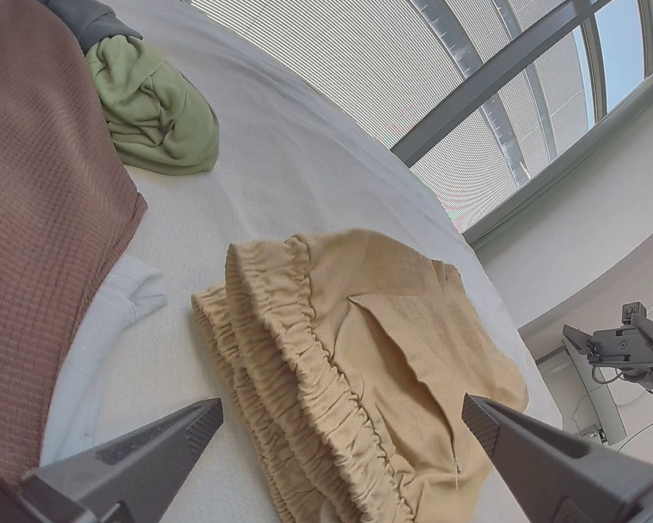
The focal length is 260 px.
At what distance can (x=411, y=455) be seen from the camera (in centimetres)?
8.7

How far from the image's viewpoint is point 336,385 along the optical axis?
0.09m

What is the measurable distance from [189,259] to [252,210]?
0.07m

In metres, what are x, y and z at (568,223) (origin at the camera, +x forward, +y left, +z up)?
(1.435, -1.804, 0.311)

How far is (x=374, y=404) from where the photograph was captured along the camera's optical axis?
0.10 meters

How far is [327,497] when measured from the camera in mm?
71

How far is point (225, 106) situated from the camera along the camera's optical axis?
25.4 cm

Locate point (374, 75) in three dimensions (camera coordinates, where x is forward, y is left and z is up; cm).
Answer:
(105.4, -22.0, 89.2)

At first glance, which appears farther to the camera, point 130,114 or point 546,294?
point 546,294

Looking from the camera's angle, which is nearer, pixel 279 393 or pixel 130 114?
pixel 279 393

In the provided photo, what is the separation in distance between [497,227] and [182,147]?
2.21 meters

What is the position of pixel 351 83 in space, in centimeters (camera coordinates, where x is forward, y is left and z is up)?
(106.7, -11.0, 84.2)

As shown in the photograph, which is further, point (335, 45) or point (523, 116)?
point (523, 116)

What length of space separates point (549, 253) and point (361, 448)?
220.9 centimetres

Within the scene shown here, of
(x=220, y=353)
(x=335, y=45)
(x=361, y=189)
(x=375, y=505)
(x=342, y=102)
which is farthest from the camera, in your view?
(x=342, y=102)

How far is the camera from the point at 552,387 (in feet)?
5.39

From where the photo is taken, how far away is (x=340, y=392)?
0.09m

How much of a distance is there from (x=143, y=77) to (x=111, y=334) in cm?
16.4

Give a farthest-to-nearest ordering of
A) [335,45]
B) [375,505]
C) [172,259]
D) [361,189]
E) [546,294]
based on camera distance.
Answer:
[546,294] → [335,45] → [361,189] → [172,259] → [375,505]

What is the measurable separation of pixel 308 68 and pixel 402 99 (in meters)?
0.52

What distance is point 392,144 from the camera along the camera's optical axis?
1.41 meters

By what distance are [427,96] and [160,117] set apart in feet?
4.84

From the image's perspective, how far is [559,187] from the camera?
4.931ft
